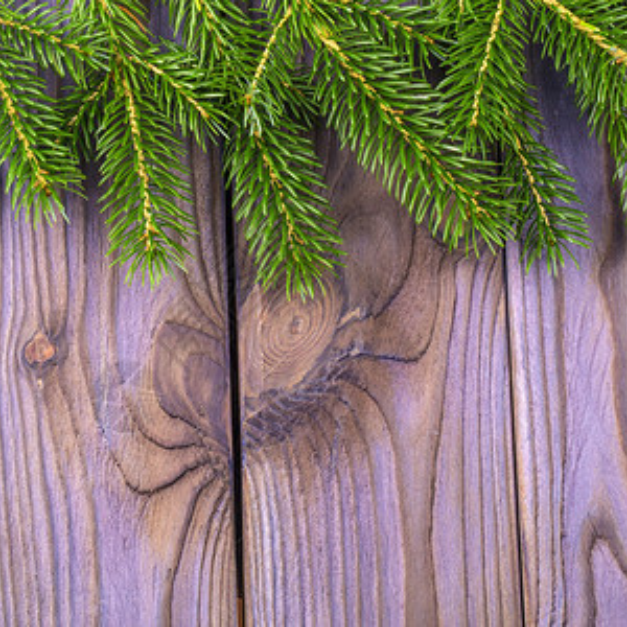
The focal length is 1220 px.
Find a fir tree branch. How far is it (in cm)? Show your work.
Position in the image: (412, 136)
Edge pixels: (314, 26), (496, 245)
Apparent size = sqrt((496 - 314)^2 + (245 - 26)^2) = 285 px
Actual size ≈ 10.0 cm
Depth = focal length * actual size / apparent size = 1220 * 10.0 / 285 = 42.8 cm
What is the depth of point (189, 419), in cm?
47.2
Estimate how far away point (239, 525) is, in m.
0.473
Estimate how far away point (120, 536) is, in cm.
47.0
